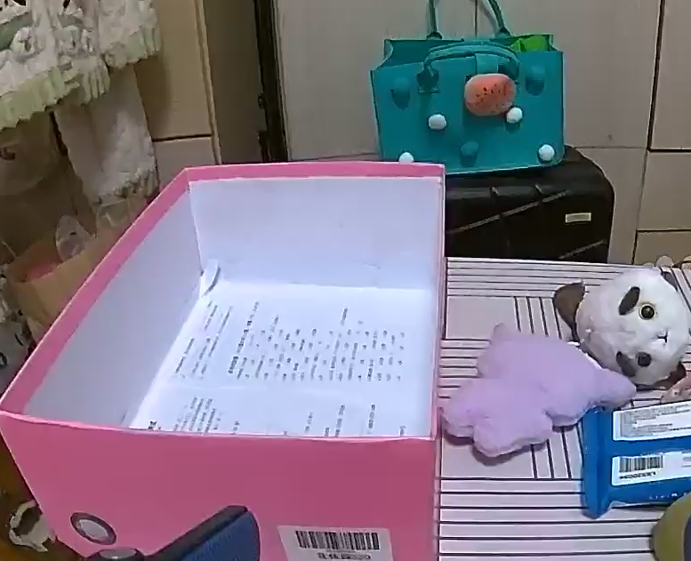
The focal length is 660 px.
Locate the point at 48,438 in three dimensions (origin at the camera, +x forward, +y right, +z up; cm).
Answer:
(26.5, -13.2, -6.4)

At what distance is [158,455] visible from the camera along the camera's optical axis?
0.260m

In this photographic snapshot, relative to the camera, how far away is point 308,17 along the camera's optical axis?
1.106 metres

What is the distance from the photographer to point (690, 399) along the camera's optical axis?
1.179 ft

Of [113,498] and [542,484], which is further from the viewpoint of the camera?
[542,484]

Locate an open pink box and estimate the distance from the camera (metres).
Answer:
[245,472], 0.256 metres

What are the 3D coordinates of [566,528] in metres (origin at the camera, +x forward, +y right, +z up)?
(0.318, 0.114, -0.130)

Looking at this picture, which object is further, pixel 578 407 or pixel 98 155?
pixel 98 155

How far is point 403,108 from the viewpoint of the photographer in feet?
3.275

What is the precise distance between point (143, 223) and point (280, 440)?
0.246 m

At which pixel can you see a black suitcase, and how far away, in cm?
(529, 210), 103.3 cm

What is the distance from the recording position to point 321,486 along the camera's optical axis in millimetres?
255

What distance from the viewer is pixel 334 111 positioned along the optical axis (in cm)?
119.2

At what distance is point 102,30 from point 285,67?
13.34 inches

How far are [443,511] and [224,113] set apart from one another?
1.157 meters

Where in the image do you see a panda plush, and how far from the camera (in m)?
(636, 330), 0.378 m

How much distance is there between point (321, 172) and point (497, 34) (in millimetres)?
746

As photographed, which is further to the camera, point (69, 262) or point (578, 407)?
point (69, 262)

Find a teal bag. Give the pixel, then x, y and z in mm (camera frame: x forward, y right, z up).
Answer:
(467, 103), at (962, 174, 267)

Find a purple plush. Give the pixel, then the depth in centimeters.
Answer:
(529, 392), 37.1 centimeters

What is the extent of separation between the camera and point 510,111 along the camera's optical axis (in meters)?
0.982

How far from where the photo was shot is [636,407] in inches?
15.41

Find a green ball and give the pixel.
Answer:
(670, 538)
